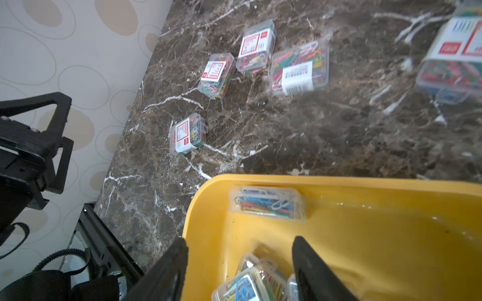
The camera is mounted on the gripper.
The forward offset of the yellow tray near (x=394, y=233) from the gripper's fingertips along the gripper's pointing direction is 3.4 centimetres.
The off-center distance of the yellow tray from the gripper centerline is 12.7 centimetres right.
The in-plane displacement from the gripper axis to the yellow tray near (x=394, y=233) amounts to 12.7 centimetres right and 3.2 centimetres down.
